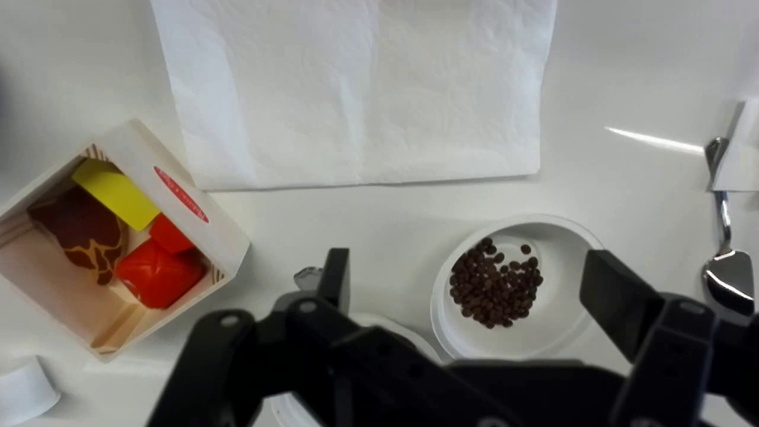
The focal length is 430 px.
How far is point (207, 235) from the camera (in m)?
0.324
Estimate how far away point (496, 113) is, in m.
0.347
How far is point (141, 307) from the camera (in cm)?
38.3
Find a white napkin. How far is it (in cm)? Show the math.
Pixel: (341, 92)
Endpoints: (174, 94), (539, 94)
Apparent span = 539 - 174 = 365 px
Physical span ≈ 28.0 cm
Depth = focal length × physical span / apparent span = 430 × 28.0 / 365 = 33.0 cm
